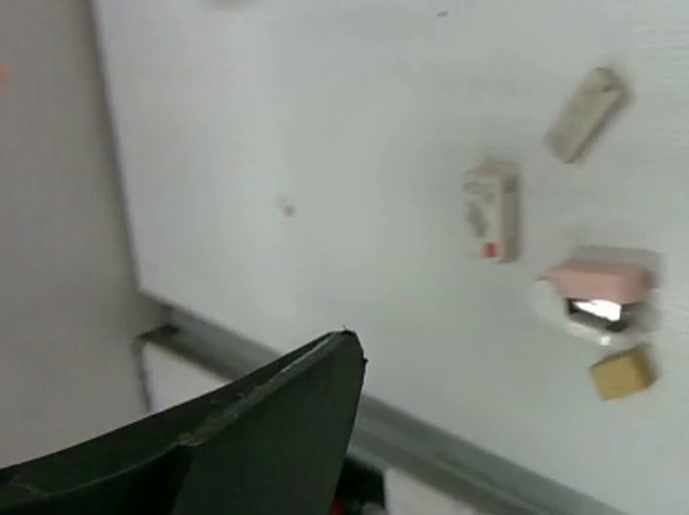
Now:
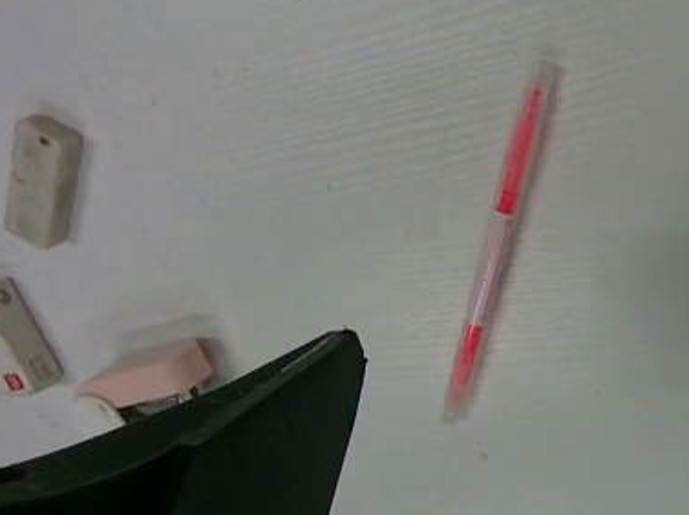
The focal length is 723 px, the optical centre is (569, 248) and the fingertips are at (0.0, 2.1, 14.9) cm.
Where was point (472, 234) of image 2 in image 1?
out of view
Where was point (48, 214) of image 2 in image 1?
[580, 140]
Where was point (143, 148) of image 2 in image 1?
[672, 116]
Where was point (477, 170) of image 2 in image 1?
out of view
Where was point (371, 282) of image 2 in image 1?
out of view
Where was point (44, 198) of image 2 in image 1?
[584, 128]
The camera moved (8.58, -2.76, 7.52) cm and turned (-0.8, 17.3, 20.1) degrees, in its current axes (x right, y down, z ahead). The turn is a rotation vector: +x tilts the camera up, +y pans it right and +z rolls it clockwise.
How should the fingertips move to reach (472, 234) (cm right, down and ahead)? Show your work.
Same point in image 1: out of view, so can't triangulate
Depth ≈ 26.8 cm
Right of the camera = (x - centre x) × depth / focal length = (472 - 569) × 26.8 / 723 = -3.6 cm
Down from the camera = (y - centre y) × depth / focal length = (234 - 248) × 26.8 / 723 = -0.5 cm
From the fingertips = (right, down, depth) - fingertips = (-3.6, -0.5, 26.8) - (0.0, 2.1, 14.9) = (-3.6, -2.6, 11.9) cm
Is that point where the fingertips would close? no
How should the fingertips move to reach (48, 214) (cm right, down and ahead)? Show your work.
Same point in image 1: (580, 140)
Lens distortion: small
With the camera's turn undone = (580, 140) rotated by (0.8, -17.3, -20.1) degrees = (318, 167)
Parallax in x = 318 - 48 = 270 px
Pixels from centre = 318 - 569 = -251 px
Depth = (focal length × move right - pixels from centre × move ahead) / parallax = (723 × 8.58 - (-251) × 7.52) / 270 = (6203.34 - (-1887.52)) / 270 = 8090.86 / 270 = 30.0 cm
Right of the camera ≈ -22.0 cm
Down from the camera ≈ -1.5 cm
From the fingertips = (right, down, depth) - fingertips = (-22.0, -1.5, 30.0) - (0.0, 2.1, 14.9) = (-22.0, -3.6, 15.1) cm
Is that point where the fingertips would close? no
